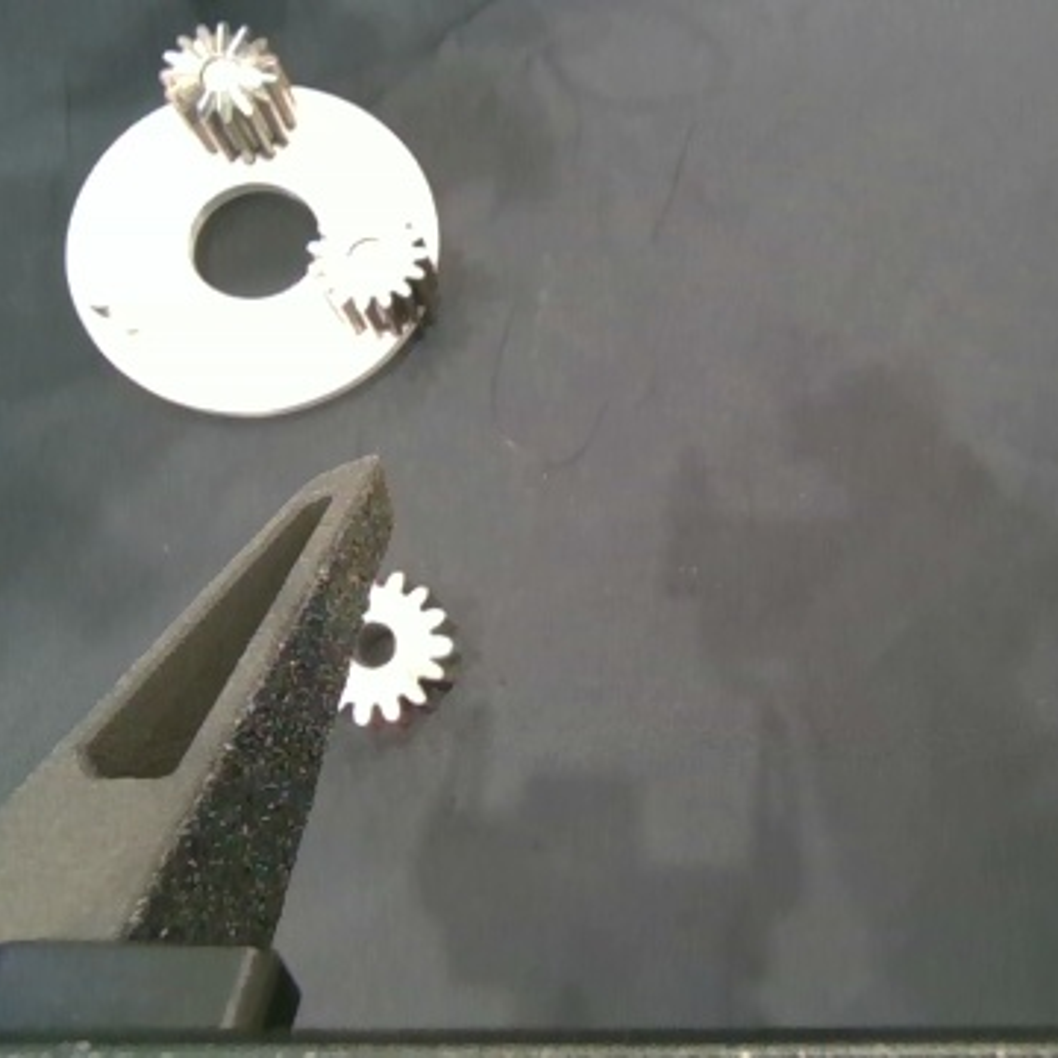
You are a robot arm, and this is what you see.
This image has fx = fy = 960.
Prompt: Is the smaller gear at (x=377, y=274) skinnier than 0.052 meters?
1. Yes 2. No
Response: 1. Yes

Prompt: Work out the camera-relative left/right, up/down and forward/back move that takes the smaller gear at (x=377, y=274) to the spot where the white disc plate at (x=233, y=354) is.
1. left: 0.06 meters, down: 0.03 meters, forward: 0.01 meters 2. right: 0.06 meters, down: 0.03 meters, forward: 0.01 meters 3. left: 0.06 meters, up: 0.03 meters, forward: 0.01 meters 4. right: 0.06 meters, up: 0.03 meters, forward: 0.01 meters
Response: 1. left: 0.06 meters, down: 0.03 meters, forward: 0.01 meters

